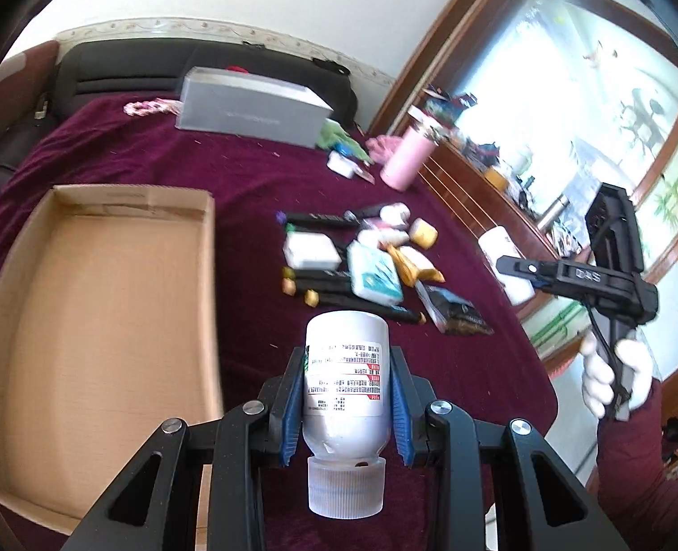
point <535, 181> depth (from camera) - 90.7 cm
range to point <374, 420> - 8.8 cm
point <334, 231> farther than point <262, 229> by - 5.9 cm
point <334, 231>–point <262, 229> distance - 10.2 cm
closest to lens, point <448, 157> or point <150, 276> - point <150, 276>
